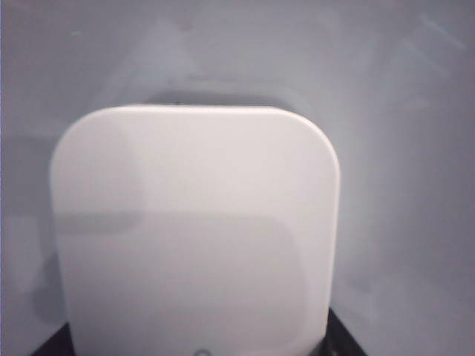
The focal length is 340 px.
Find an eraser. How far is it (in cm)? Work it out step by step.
Pixel: (197, 236)
Endpoints: (55, 230), (336, 230)
Span in the image = 336 - 55 = 281 px
True span ≈ 6.5 cm
Distance = focal length × true span / span in the image = 340 × 6.5 / 281 = 7.9 cm
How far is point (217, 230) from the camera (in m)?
0.081
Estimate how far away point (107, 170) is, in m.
0.077
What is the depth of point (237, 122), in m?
0.078
